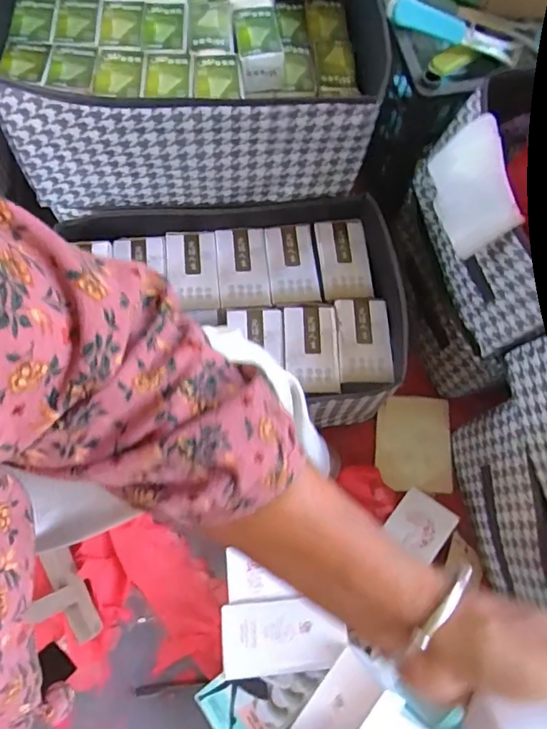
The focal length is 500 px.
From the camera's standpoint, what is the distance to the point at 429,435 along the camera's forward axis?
0.75 metres

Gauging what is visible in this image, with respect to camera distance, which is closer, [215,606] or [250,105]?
[250,105]

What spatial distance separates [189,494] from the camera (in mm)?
232

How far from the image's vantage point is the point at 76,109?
505 mm

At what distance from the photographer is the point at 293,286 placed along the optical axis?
0.68 metres

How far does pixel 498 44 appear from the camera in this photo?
2.516 feet

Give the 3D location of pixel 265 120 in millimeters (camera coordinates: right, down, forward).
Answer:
(-9, -260, 534)

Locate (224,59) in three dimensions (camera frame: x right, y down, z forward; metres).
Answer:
(-0.057, -0.355, 0.583)

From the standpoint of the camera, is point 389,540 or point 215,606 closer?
point 389,540

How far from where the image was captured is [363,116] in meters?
0.55

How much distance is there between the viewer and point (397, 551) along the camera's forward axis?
0.799ft

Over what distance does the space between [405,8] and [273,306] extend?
1.367 ft

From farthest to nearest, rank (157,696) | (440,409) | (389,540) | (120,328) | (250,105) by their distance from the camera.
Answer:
(440,409)
(157,696)
(250,105)
(389,540)
(120,328)

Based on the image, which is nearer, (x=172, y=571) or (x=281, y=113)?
(x=281, y=113)

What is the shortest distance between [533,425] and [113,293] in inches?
19.10

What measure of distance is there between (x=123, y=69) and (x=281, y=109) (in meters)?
0.20

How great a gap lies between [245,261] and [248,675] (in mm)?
520

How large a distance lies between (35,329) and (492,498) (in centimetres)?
59.6

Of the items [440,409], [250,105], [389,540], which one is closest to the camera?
[389,540]

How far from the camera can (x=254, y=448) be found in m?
0.23

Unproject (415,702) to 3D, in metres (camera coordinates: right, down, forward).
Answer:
(0.167, 0.397, 0.589)

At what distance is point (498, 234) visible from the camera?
1.646 feet

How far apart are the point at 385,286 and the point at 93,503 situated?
48.9cm
